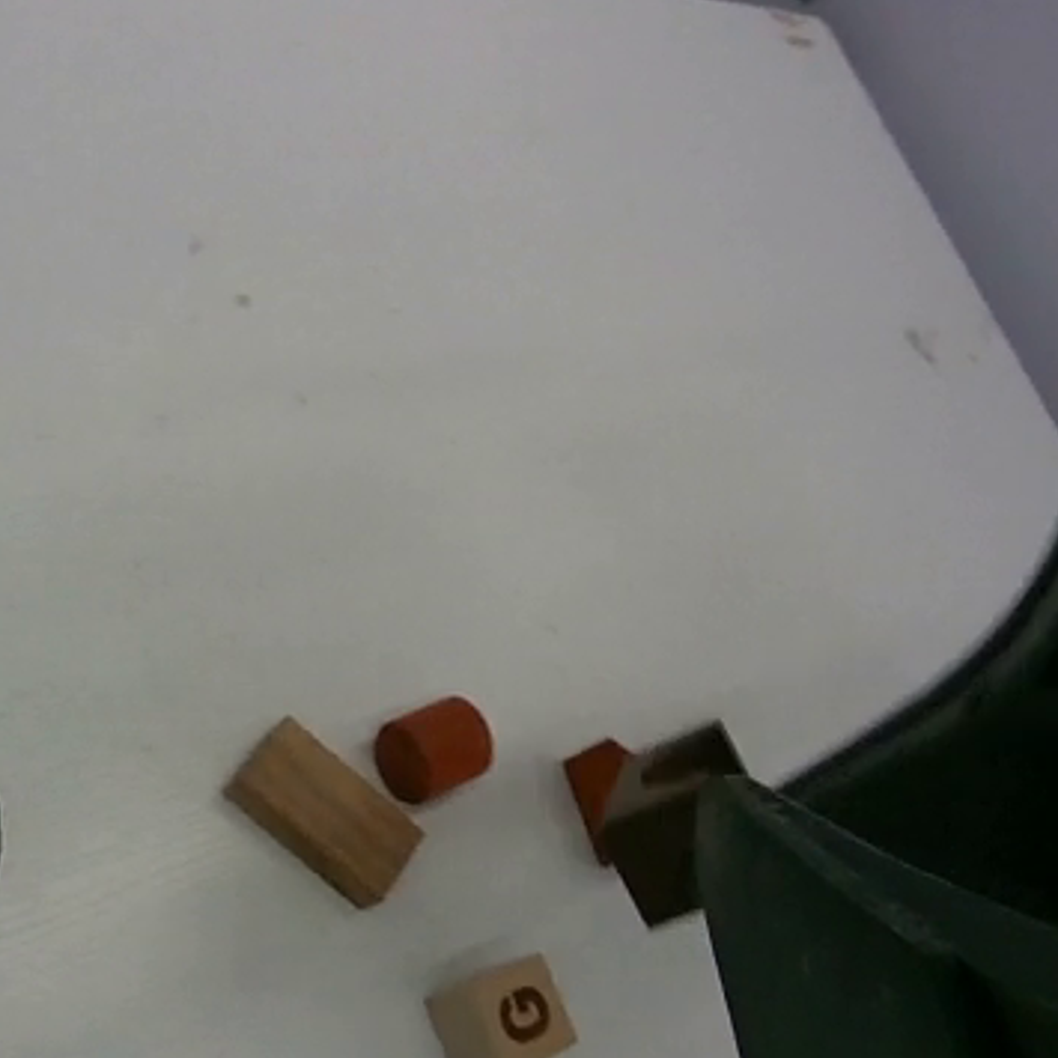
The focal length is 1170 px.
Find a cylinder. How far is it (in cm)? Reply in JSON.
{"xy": [433, 746], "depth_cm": 38.5}
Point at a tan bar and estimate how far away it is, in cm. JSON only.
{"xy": [323, 812], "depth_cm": 36.4}
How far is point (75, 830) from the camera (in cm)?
34.0
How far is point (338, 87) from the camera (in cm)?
53.6
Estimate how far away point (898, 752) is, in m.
0.258
